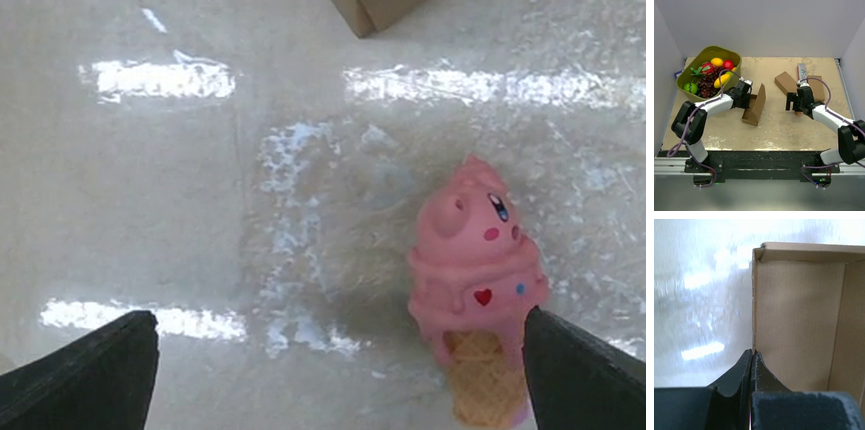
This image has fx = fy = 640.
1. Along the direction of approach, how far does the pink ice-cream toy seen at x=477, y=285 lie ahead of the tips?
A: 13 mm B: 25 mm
A: 13 mm
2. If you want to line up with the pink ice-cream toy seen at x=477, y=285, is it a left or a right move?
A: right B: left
A: right
